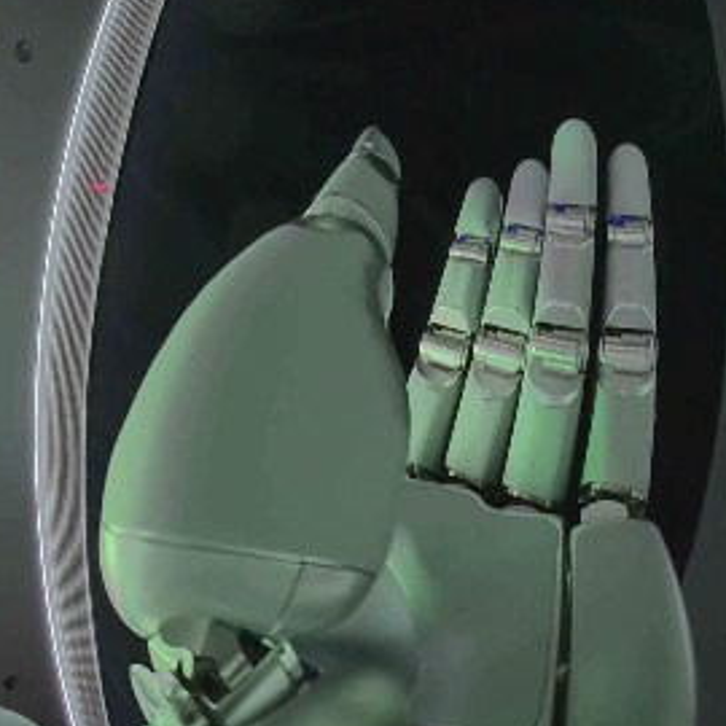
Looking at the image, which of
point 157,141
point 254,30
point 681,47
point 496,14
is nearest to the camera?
point 681,47

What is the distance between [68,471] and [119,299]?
25.46 inches

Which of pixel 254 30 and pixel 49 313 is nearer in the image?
pixel 254 30

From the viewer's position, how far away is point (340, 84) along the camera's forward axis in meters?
0.62

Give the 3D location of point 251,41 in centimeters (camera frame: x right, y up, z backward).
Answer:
(-29.1, 63.1, -73.6)

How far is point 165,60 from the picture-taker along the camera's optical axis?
930mm

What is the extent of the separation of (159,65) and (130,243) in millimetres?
502

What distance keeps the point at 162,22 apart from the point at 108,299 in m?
0.83

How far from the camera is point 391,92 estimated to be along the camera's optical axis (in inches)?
22.58

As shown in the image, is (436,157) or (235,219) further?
(235,219)

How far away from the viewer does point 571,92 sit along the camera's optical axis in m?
0.43

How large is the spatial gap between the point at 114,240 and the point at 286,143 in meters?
0.81

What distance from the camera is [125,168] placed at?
1.04 metres

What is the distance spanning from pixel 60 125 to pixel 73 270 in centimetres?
40.8

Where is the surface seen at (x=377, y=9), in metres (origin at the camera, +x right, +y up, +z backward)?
(0.027, 0.552, -0.573)

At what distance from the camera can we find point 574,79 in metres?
0.43

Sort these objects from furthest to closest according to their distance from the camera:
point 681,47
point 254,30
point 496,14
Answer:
1. point 254,30
2. point 496,14
3. point 681,47

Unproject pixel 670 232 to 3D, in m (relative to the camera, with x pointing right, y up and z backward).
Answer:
(0.432, 0.122, -0.385)

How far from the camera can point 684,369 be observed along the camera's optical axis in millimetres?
391

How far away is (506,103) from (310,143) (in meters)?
0.38

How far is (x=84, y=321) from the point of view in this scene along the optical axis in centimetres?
111.1

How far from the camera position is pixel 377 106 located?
588 millimetres
